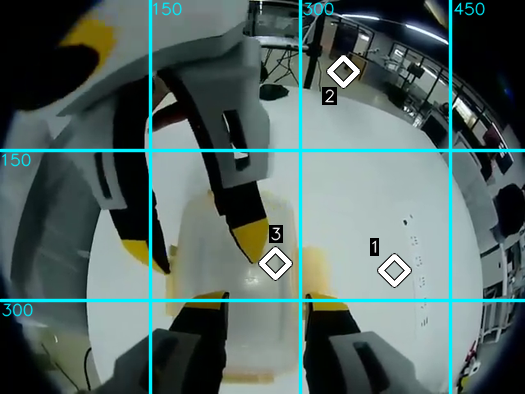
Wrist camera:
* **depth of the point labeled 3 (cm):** 21.3
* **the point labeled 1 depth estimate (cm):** 21.2
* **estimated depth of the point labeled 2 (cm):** 324.0
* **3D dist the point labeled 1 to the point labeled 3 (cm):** 20.4
